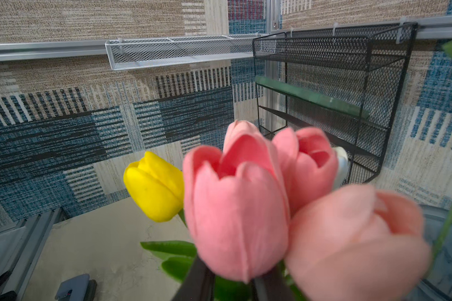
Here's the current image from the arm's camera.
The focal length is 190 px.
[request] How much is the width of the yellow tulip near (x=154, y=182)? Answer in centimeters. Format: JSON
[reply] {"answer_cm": 4.2}
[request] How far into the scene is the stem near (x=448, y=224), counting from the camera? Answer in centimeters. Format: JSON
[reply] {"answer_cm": 18.2}
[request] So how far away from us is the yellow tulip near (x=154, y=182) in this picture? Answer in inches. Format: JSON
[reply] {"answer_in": 4.7}
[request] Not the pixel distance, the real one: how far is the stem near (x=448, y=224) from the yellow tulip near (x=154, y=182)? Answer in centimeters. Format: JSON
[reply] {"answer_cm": 27.2}
